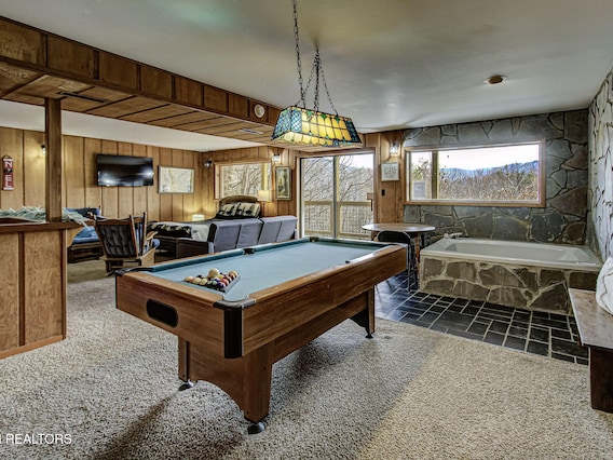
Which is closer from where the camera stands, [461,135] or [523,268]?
[523,268]

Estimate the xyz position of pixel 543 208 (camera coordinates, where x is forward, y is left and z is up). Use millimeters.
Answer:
(5086, -3560, 316)

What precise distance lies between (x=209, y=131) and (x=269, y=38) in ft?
8.83

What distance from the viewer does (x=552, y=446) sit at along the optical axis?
5.45 ft

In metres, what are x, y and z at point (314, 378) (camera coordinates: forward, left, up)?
(2.36, -0.06, -1.01)

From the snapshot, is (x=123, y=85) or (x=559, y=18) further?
(x=123, y=85)

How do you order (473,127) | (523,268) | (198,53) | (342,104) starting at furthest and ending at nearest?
(473,127)
(342,104)
(523,268)
(198,53)

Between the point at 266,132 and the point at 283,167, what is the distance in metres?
2.98

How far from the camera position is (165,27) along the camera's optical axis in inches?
100

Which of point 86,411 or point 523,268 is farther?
point 523,268

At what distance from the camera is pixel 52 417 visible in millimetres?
1984

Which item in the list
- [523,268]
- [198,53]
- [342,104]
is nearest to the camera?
[198,53]

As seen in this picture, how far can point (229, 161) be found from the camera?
9.39m

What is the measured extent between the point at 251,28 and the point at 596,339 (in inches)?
118

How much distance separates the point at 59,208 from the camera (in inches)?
123

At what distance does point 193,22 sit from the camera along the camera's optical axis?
2.46m

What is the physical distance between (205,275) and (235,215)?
22.0 feet

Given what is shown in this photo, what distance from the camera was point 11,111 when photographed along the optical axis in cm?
544

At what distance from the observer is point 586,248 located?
4.46 meters

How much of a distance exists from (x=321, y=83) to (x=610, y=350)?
11.0 feet

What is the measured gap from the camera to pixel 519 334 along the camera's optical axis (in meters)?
3.06

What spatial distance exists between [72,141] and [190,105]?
527 cm

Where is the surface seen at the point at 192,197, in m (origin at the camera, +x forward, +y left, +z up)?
(9.93, 3.19, 0.93)
